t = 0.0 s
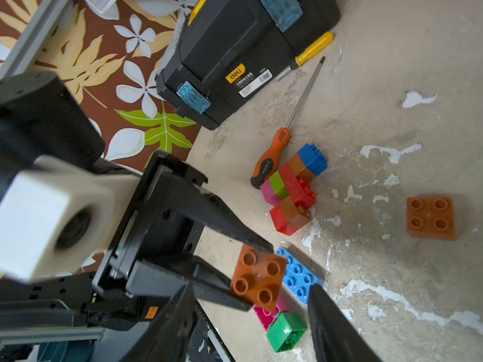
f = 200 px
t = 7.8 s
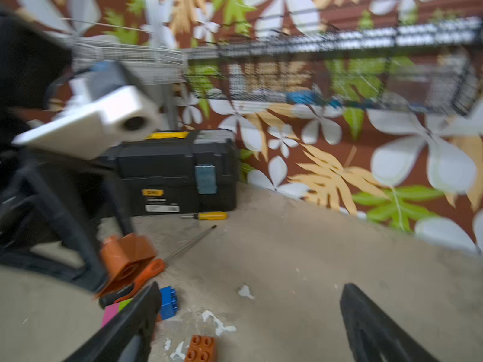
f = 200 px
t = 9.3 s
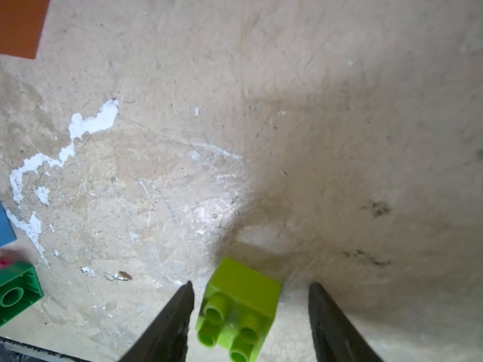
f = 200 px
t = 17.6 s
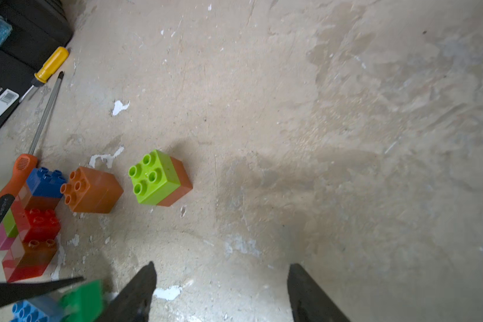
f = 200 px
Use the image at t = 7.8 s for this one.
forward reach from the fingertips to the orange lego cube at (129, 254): 3.8 cm.
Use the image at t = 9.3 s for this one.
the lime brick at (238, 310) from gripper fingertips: 0.9 cm.
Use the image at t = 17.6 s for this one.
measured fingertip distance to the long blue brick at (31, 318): 24.1 cm.
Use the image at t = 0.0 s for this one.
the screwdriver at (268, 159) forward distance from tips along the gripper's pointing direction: 25.5 cm.
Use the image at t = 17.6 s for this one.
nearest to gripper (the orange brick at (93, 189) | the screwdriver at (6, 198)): The orange brick.
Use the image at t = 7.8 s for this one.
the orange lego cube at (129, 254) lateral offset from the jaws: Left 8.1 cm.
